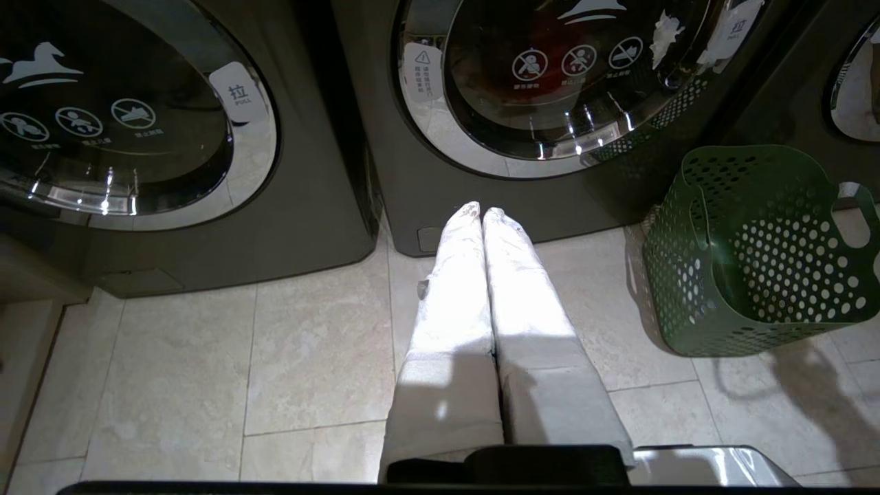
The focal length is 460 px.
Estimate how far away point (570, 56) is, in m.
0.669
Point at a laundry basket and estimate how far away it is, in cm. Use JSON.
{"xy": [762, 282], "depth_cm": 98.2}
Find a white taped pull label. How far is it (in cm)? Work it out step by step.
Position in the image: (423, 71)
Opposite edges: (404, 72), (442, 71)
Size in pixels = sqrt((442 - 404)^2 + (72 - 71)^2) = 38 px
True size: about 5.4 cm
Distance = focal length * true size / size in pixels = 460 * 5.4 / 38 = 65.4 cm
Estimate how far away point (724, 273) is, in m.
1.074
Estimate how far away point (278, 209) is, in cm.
90.1
